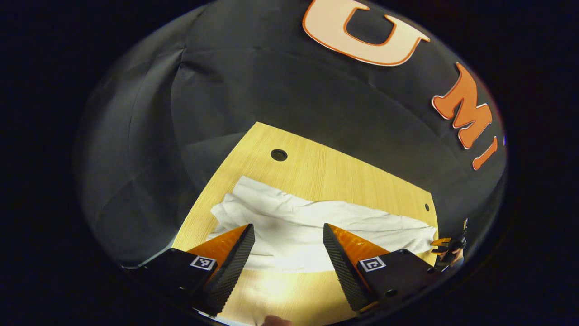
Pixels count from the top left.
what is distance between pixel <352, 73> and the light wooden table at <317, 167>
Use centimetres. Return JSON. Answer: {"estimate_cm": 38.4}
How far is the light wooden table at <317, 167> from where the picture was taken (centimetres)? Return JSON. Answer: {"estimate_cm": 52.8}
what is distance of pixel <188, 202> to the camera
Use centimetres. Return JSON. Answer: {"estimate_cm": 63.9}
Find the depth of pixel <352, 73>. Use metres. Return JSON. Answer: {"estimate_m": 0.290}
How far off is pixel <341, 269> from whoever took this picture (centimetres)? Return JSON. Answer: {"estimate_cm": 7.6}
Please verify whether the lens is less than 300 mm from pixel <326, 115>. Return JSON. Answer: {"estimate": false}
